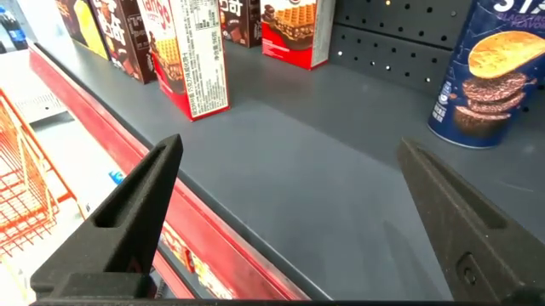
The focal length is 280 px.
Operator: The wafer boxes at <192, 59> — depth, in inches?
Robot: 11.0 in
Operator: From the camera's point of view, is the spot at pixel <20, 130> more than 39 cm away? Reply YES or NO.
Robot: YES
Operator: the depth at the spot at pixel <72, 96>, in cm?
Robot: 37.4 cm
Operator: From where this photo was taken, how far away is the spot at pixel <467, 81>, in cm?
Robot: 26.6 cm
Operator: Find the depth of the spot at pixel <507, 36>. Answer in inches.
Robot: 9.2 in
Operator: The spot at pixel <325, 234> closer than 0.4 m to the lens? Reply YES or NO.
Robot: YES
